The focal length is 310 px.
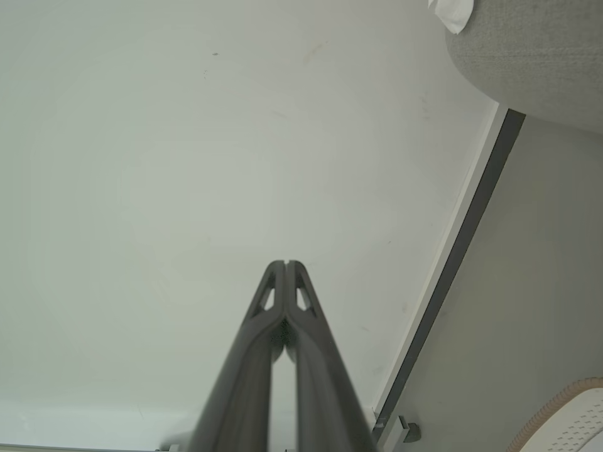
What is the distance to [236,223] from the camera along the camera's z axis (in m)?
0.668

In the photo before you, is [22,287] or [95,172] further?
[22,287]

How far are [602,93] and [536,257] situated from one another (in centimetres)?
47.0

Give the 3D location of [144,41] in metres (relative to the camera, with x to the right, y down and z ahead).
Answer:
(-0.255, -0.300, 0.506)

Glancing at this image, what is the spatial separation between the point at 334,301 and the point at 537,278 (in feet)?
1.406

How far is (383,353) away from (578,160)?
659 millimetres

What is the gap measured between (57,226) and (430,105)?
794mm

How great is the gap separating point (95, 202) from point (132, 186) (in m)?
0.091

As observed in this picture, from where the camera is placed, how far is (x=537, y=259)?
0.569 meters

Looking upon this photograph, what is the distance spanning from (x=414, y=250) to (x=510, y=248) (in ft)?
0.630

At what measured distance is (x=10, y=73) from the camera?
1.643 ft

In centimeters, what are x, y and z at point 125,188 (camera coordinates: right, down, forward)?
(-35.3, -7.7, 61.1)

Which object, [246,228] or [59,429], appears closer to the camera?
[246,228]

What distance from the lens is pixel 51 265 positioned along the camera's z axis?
668mm

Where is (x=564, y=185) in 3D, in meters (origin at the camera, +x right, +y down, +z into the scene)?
(0.447, -0.069, 0.532)

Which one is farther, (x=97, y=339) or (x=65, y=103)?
(x=97, y=339)

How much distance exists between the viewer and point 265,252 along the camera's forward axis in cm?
70.7

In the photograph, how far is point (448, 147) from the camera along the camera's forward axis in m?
0.638

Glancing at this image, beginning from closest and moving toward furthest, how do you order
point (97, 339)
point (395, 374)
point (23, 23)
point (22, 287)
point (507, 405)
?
point (23, 23) < point (507, 405) < point (22, 287) < point (97, 339) < point (395, 374)

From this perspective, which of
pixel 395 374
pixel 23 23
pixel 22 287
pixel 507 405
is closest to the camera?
pixel 23 23

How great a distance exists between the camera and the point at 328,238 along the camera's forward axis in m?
0.705

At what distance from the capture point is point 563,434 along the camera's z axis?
0.379 metres

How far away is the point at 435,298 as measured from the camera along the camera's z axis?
81.0 cm
